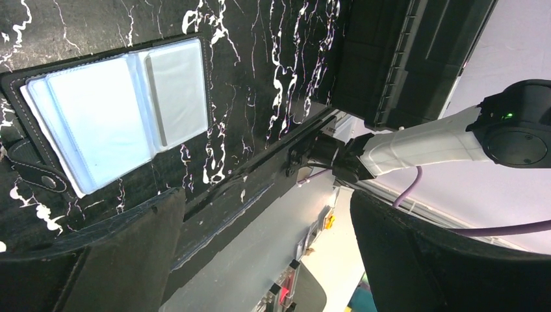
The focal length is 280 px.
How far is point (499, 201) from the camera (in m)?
0.692
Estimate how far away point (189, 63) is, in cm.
25.7
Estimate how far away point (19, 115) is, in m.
0.174
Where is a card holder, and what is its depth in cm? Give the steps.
Position in the image: (119, 106)
Opposite edges: (49, 142), (203, 58)
Apparent size = sqrt((203 - 49)^2 + (142 - 58)^2) = 175 px
True size: about 14.3 cm
Distance = focal length * true size / apparent size = 280 * 14.3 / 175 = 22.9 cm
